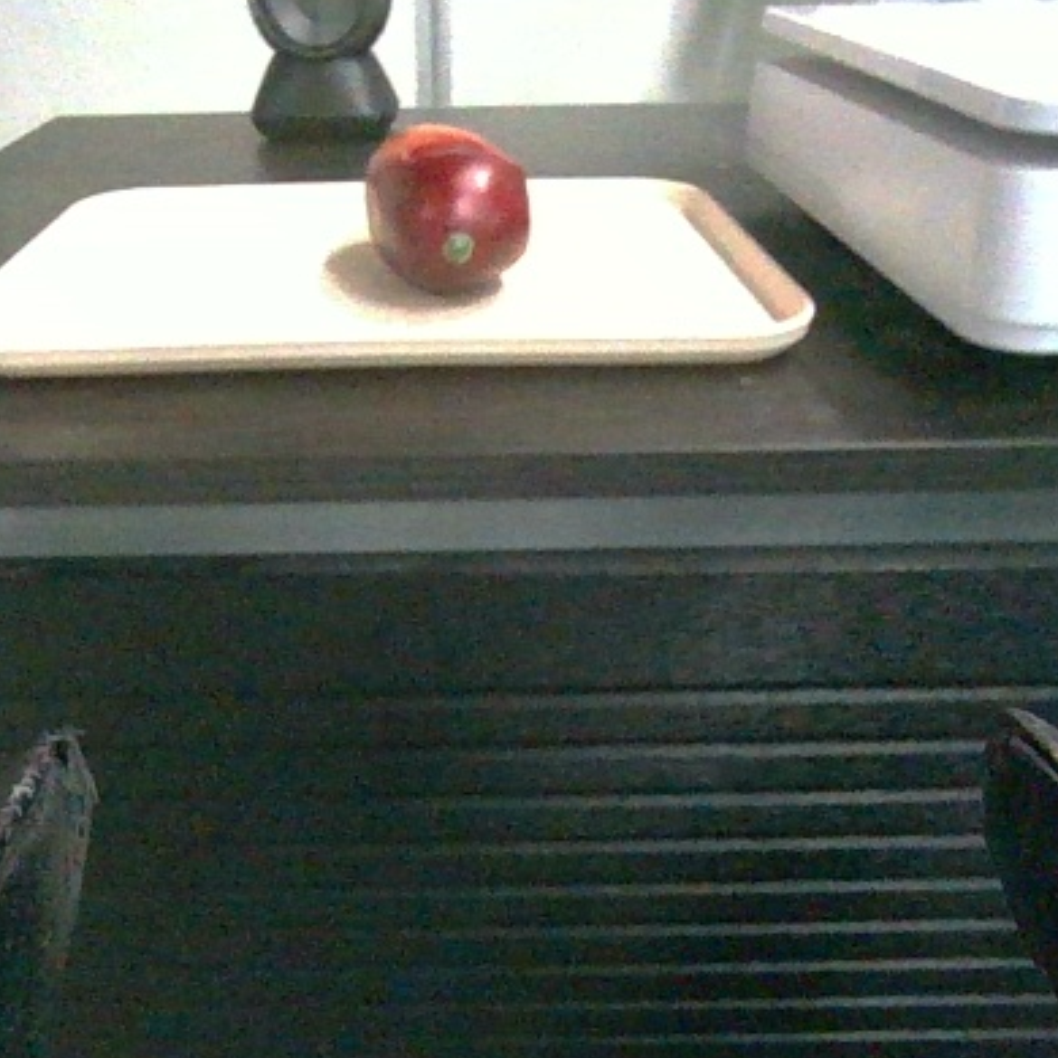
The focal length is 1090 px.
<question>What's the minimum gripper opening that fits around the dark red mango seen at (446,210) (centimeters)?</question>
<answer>6.3 centimeters</answer>
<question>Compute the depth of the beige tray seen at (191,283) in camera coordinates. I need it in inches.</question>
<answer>18.0 inches</answer>
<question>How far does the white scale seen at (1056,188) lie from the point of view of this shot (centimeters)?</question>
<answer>30.5 centimeters</answer>
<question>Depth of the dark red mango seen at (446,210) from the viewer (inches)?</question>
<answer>15.7 inches</answer>
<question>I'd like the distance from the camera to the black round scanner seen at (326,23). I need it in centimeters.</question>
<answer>71.3 centimeters</answer>
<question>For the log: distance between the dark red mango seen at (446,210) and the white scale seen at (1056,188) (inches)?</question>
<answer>7.7 inches</answer>
